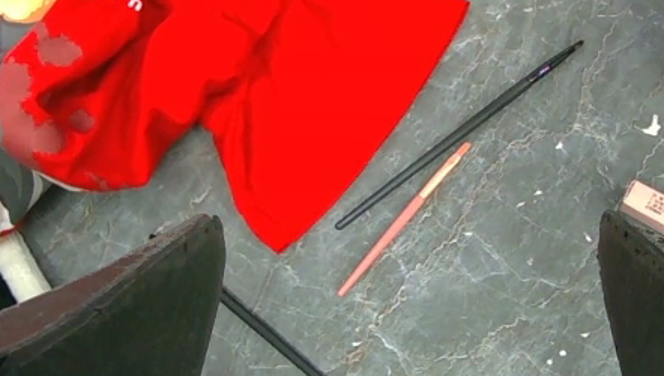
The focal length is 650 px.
Query: Distance to pixel column 433, row 2 exceeds distance to pixel column 601, row 178 by how much? (in cm) Leave out the unit.
Result: 4.9
Query: Please tell me the depth of pixel column 71, row 224 as seen from the camera. (in cm) Leave out the unit.
Result: 41.6
Query: Guess how far pixel column 385, row 235 is from the lens. (in cm) Leave out the unit.
Result: 33.8
Query: Does pixel column 514, row 130 sit beyond the 20 cm mark from the camera? Reply YES or NO.
Result: YES
Query: Need the closer of pixel column 126, row 185 and pixel column 637, row 236 to the camera.
Result: pixel column 637, row 236
Query: what's the real distance pixel column 71, row 224 to pixel column 601, row 178
(in cm) Leave out the unit.
Result: 30.9
